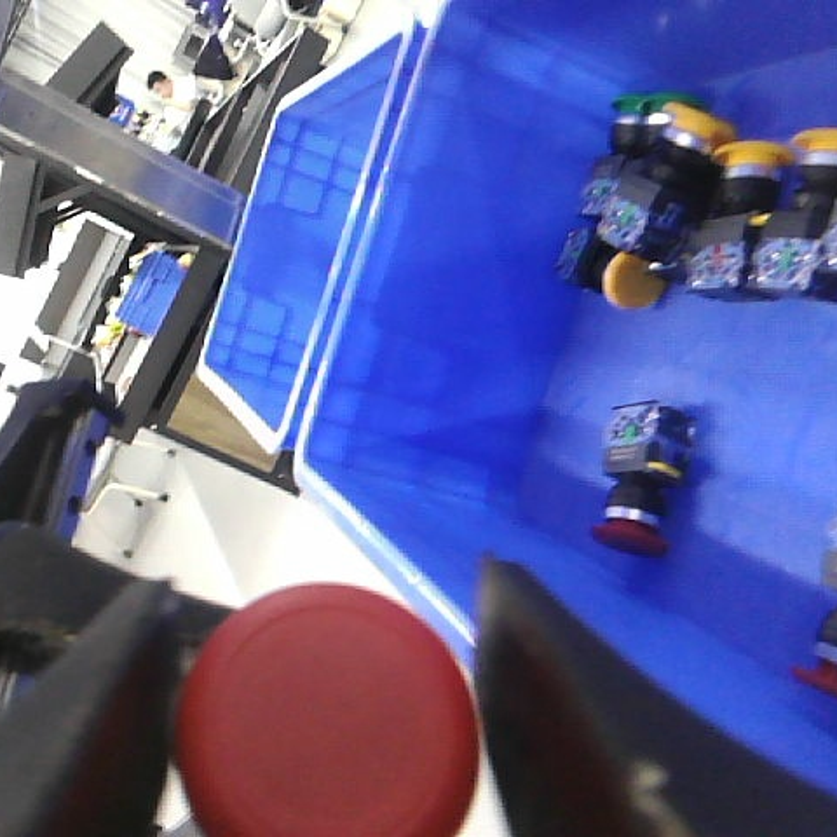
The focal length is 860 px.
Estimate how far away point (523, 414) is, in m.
0.587
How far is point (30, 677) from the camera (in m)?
0.178
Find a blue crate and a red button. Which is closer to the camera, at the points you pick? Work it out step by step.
Blue crate: at (326, 143), depth: about 94.4 cm
Red button: at (326, 715), depth: about 10.1 cm
Comparison: 10.1 < 94.4
Answer: red button
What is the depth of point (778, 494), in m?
0.402
